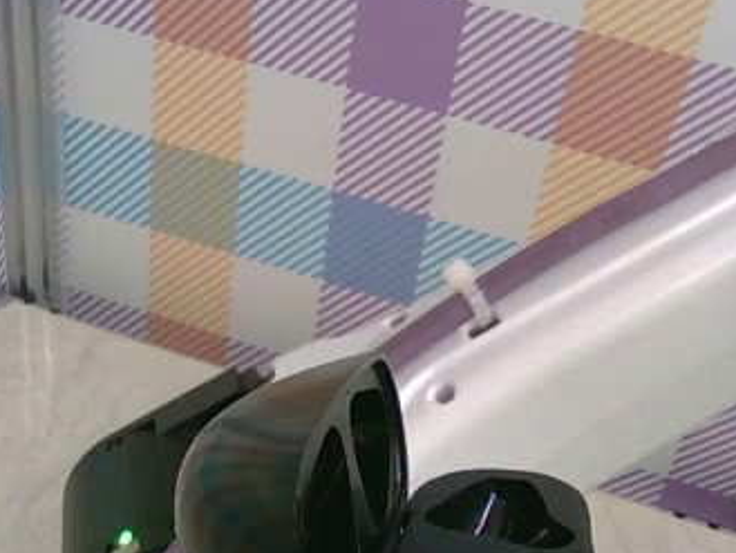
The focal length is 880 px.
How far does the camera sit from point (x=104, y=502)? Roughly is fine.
21 centimeters
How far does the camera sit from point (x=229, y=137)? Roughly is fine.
81 centimeters
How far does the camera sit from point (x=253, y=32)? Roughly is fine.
76 centimeters
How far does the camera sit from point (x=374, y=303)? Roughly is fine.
81 centimeters
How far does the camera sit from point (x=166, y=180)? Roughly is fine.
85 centimeters
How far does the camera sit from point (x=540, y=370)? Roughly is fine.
19 centimeters
